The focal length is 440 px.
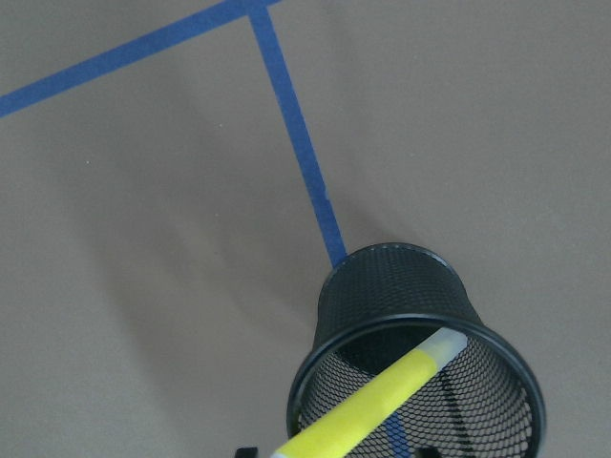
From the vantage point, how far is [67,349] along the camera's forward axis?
0.920 feet

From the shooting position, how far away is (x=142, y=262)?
259mm

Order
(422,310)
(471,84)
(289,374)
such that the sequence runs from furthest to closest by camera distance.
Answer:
(289,374)
(471,84)
(422,310)

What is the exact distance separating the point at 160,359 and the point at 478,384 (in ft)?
0.60

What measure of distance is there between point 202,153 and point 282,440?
0.18 meters

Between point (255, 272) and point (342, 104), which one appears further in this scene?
point (255, 272)

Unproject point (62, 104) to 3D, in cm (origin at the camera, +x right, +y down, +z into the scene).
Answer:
(-13.2, -6.9, 24.1)

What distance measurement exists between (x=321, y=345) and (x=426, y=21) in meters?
0.16

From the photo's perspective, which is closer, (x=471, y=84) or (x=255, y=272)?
(x=471, y=84)

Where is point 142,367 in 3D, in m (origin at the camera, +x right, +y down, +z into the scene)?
(-0.102, 0.086, 0.277)

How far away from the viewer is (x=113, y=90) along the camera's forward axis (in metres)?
0.24

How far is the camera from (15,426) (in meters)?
0.30

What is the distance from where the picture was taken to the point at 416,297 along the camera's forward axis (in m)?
0.17

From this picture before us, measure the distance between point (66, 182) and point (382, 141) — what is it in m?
0.18

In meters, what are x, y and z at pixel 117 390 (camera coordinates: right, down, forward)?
(-0.120, 0.103, 0.284)

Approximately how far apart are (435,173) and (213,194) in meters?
0.12

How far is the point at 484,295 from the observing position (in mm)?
240

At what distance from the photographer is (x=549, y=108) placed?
21.3 centimetres

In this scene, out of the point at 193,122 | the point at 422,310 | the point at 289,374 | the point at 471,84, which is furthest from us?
the point at 289,374

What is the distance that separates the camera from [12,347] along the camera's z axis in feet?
0.93

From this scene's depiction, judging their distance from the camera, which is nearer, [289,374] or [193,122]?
[193,122]

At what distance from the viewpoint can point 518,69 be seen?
8.29 inches

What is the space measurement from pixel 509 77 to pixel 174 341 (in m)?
0.23
